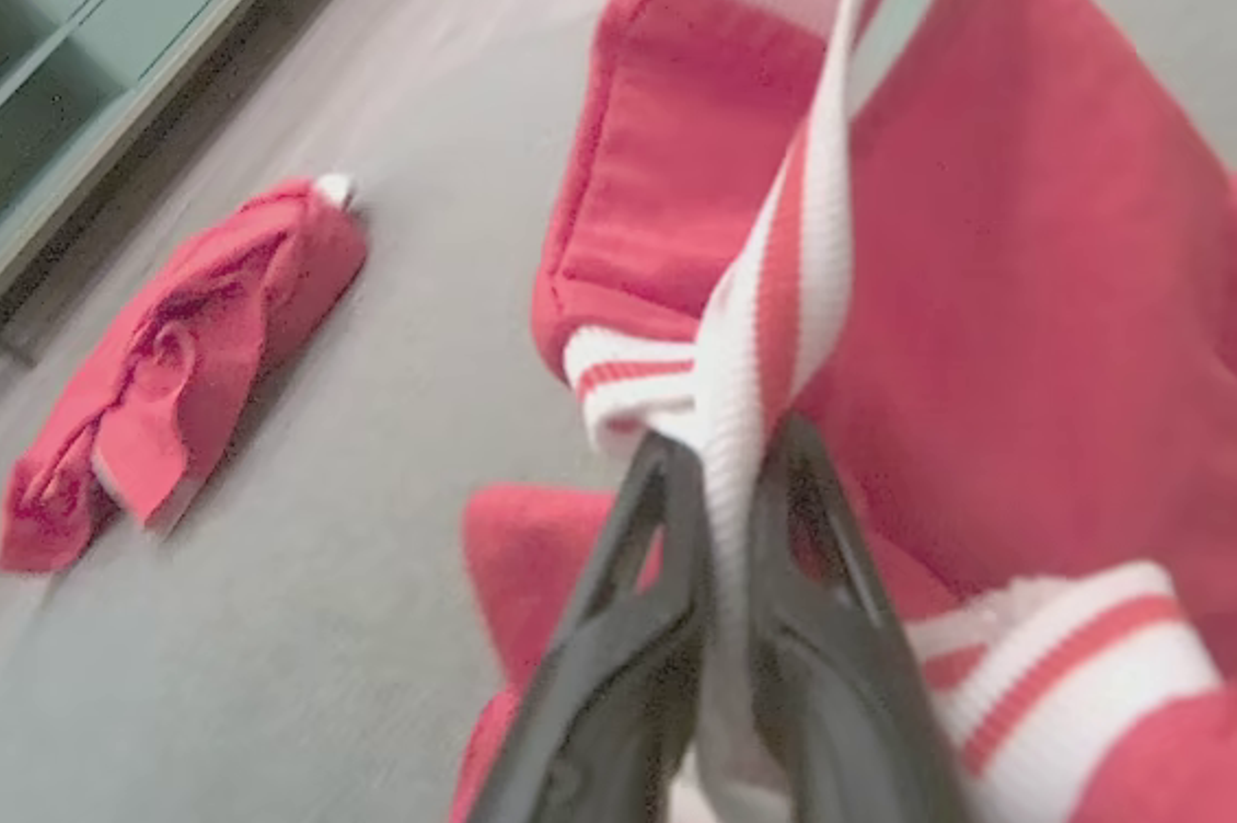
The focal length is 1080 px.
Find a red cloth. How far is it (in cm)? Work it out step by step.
Pixel: (224, 316)
Opposite edges: (28, 569), (319, 194)
Span in the image = sqrt((319 - 28)**2 + (569 - 194)**2) = 475 px
True span ~ 21.8 cm
Depth = focal length * true span / span in the image = 1080 * 21.8 / 475 = 49.6 cm
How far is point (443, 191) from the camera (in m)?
0.500
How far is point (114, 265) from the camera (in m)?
2.048
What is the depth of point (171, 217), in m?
2.040
